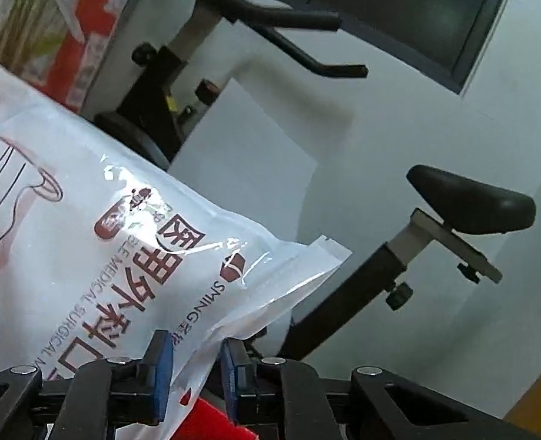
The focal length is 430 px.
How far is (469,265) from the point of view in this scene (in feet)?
2.44

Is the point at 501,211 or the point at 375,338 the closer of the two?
the point at 501,211

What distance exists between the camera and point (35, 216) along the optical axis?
142mm

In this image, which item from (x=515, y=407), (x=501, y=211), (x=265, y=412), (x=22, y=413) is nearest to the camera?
(x=22, y=413)

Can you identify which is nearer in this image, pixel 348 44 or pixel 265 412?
pixel 265 412

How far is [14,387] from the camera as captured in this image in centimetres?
6.9

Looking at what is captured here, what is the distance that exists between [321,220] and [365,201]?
11.7cm

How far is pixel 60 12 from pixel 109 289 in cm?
65.8

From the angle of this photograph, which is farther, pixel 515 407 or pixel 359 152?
pixel 359 152

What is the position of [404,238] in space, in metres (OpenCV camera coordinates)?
(0.240, 0.030, 0.765)

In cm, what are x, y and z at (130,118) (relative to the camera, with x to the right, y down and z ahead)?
(-29.0, -21.9, 88.6)

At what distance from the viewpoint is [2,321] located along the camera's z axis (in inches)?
5.17

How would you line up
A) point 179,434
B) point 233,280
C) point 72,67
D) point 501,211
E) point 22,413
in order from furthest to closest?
point 72,67 → point 501,211 → point 179,434 → point 233,280 → point 22,413

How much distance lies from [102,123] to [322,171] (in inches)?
20.60

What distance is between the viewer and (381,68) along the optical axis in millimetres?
1001

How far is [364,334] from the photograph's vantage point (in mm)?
1095

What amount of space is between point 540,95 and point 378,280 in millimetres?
626

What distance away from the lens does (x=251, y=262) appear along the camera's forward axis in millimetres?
155

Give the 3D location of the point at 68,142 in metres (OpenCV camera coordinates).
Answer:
(-0.075, -0.030, 0.152)

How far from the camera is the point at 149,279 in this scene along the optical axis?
0.473 ft

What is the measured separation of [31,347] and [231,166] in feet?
2.53

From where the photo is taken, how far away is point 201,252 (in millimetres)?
152

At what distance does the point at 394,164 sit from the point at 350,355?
1.635ft
